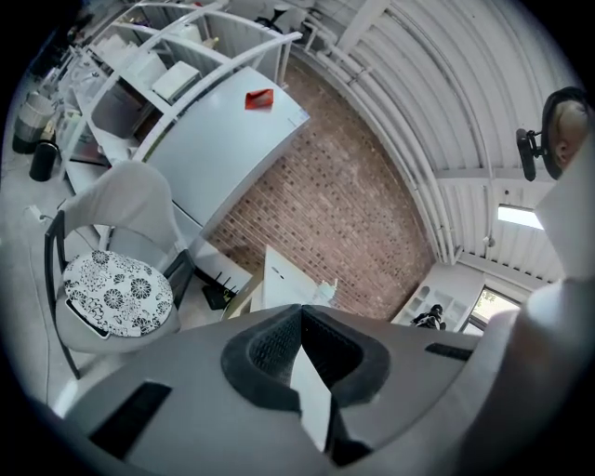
Question: Tell me how much more distant the spot near (224, 140) is than the surface at (192, 270). Roughly is fine.
Answer: roughly 13 centimetres

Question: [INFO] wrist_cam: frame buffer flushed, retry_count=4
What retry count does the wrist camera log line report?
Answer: 4

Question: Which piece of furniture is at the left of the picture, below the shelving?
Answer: a chair

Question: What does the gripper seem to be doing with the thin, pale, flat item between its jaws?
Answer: holding or gripping it

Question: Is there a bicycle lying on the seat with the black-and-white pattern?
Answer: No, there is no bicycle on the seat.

